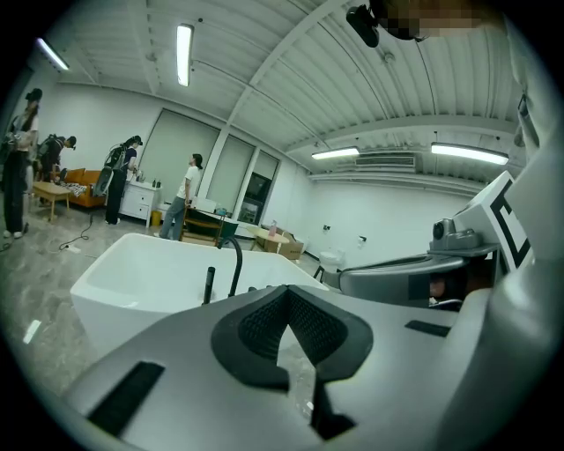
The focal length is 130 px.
**How far is the spot at pixel (293, 132) from where the picture was taken? (in meters)**
2.7

**Along the camera's depth axis, how much farther is the spot at pixel (251, 215) than the spot at pixel (390, 210)? (in meters)**
1.2

**Is the spot at pixel (319, 239) in excess of 6m from the lens? Write 1 for yes and 0 for no.**
0

**Camera distance of the spot at pixel (221, 135)? (in meters)**
2.7

